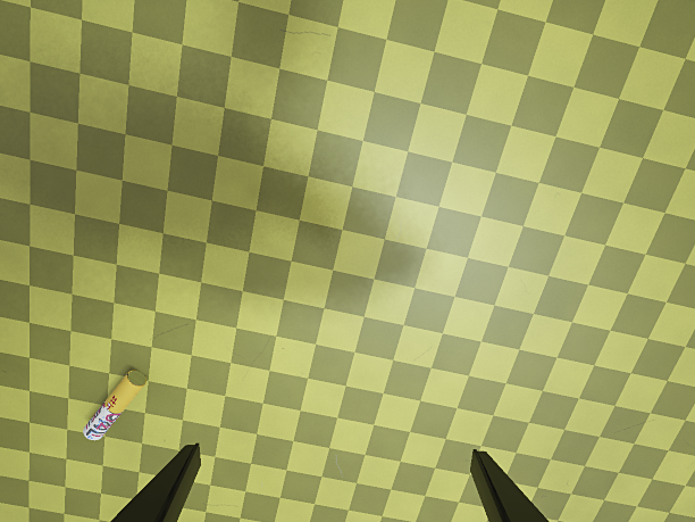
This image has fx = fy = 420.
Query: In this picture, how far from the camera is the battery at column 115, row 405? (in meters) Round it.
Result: ~0.21 metres
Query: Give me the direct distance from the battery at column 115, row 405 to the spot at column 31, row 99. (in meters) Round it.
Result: ~0.15 metres
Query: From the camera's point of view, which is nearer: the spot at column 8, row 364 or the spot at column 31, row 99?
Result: the spot at column 31, row 99
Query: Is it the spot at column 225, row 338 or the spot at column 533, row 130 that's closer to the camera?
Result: the spot at column 533, row 130
